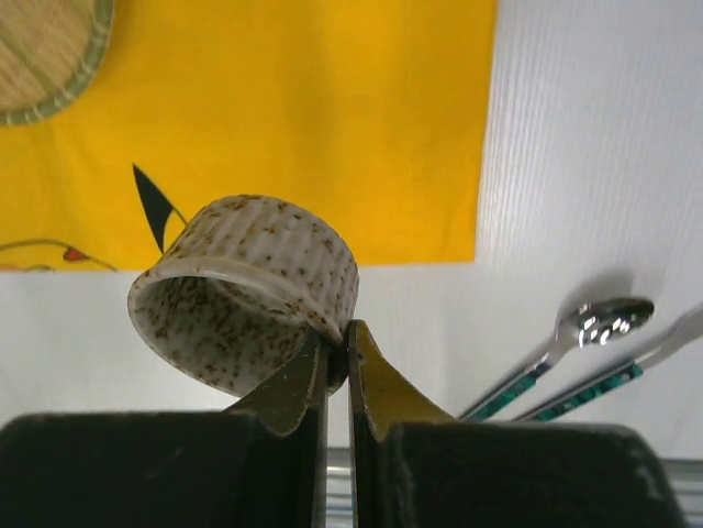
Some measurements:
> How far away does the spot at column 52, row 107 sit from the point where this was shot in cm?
It's about 23.9 cm away.
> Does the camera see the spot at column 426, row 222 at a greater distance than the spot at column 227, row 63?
yes
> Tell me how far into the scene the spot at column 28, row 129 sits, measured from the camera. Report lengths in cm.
Looks like 26.6 cm.
